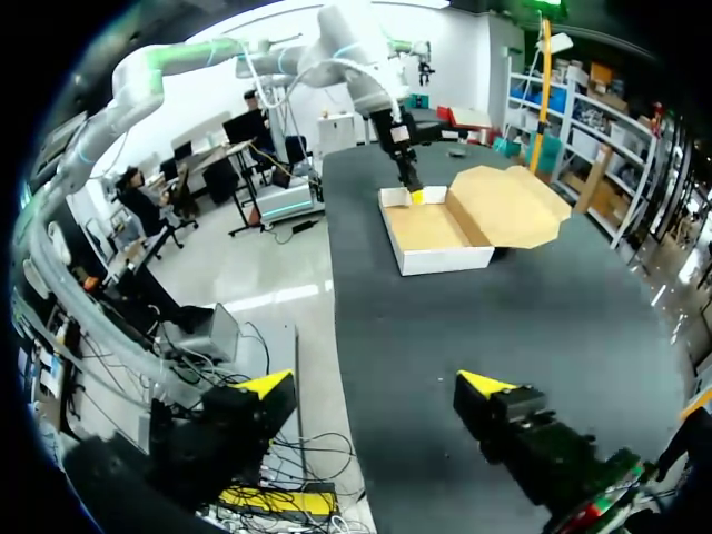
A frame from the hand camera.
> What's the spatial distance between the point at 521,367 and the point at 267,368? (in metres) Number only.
0.978
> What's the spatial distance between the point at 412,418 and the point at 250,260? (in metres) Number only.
1.670
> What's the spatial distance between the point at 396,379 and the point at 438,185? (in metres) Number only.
0.479
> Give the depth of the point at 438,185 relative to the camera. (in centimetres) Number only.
53.2
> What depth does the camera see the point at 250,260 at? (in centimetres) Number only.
155.7
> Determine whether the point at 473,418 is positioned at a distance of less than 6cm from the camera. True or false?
False
